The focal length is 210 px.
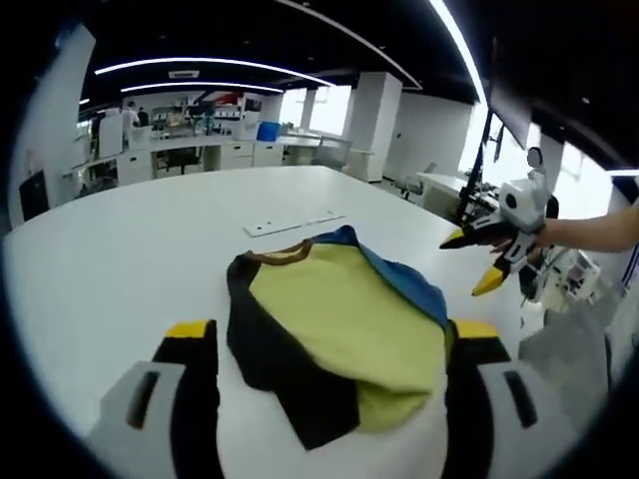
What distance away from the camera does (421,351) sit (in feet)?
0.755

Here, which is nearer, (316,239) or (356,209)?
(316,239)

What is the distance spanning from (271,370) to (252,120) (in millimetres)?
2524

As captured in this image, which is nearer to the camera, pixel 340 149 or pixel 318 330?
pixel 318 330

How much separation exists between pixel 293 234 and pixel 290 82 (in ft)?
23.496

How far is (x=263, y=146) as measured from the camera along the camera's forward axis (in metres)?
2.201

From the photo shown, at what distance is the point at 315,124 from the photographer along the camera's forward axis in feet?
18.526

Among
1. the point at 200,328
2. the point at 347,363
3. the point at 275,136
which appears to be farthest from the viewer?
the point at 275,136

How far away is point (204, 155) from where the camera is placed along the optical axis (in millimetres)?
2290

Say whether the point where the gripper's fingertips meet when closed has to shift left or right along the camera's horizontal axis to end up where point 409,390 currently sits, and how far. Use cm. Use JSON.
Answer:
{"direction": "right", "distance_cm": 8.4}

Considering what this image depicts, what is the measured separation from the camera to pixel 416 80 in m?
3.458

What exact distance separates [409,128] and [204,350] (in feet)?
18.009

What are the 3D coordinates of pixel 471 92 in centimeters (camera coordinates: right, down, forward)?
(305.0, -304.3, 290.5)

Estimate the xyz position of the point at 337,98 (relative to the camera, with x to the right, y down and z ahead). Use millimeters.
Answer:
(257, -3823, 4996)

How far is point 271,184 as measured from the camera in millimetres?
786

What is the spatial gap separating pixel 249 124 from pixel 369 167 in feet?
9.425

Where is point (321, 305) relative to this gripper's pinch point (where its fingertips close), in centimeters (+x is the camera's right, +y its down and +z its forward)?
(-0.7, 5.3, 17.2)

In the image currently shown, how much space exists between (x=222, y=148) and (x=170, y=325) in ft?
7.128

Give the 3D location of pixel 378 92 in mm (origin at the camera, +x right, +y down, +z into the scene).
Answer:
(1038, -2953, 3541)

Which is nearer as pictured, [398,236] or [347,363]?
[347,363]

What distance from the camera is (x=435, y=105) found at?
3.807 metres

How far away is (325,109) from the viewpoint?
5313 mm

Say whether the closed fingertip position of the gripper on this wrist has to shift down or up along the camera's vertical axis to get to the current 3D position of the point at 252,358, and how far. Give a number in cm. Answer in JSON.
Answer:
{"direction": "down", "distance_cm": 7.9}

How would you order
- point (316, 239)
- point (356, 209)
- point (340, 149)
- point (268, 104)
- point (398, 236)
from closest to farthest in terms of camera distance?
point (316, 239) < point (398, 236) < point (356, 209) < point (340, 149) < point (268, 104)

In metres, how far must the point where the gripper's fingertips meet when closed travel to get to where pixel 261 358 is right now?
0.120

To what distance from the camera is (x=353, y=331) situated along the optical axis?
0.260m

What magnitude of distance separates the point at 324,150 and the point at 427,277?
2674 mm
